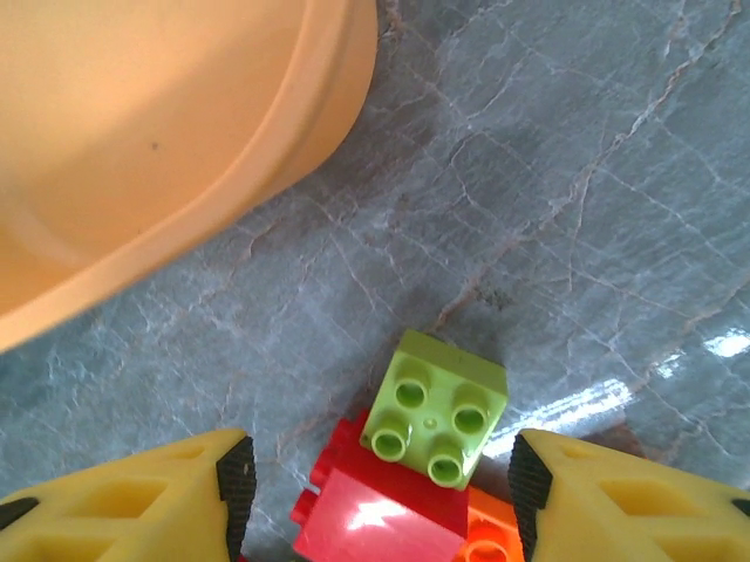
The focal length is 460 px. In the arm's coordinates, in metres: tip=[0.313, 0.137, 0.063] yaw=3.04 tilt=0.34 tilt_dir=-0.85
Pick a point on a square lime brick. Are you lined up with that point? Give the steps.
Square lime brick: at (441, 401)
Spot straight below the gripper: (405, 393)
Gap right in the picture ~ 0.008 m
Gap up in the picture ~ -0.003 m
Picture right, in the arm's axes = (cos(yaw), sin(yaw)) = (cos(3.04), sin(3.04)) = (-0.995, 0.101)
Picture up, in the arm's axes = (-sin(yaw), cos(yaw)) = (-0.101, -0.995)
Move = gap right * picture right + gap up * picture up = 0.008 * (-0.995, 0.101) + (-0.003) * (-0.101, -0.995) = (-0.008, 0.004) m
Target = tip + move = (0.313, 0.137) + (-0.008, 0.004) = (0.305, 0.141) m
Distance to move = sqrt((-0.008)**2 + 0.004**2) = 0.009 m
Lined up (within 0.02 m)? 0.009 < 0.02, so yes
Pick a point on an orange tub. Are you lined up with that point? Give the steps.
Orange tub: at (157, 117)
Spot straight below the gripper: (405, 393)
Gap right in the picture ~ -0.080 m
Gap up in the picture ~ 0.070 m
Picture right, in the arm's axes = (cos(yaw), sin(yaw)) = (cos(3.04), sin(3.04)) = (-0.995, 0.101)
Picture up, in the arm's axes = (-sin(yaw), cos(yaw)) = (-0.101, -0.995)
Move = gap right * picture right + gap up * picture up = -0.080 * (-0.995, 0.101) + 0.070 * (-0.101, -0.995) = (0.073, -0.078) m
Target = tip + move = (0.313, 0.137) + (0.073, -0.078) = (0.386, 0.059) m
Distance to move = sqrt(0.073**2 + (-0.078)**2) = 0.107 m
Lined up (within 0.02 m)? 0.107 >= 0.02, so no
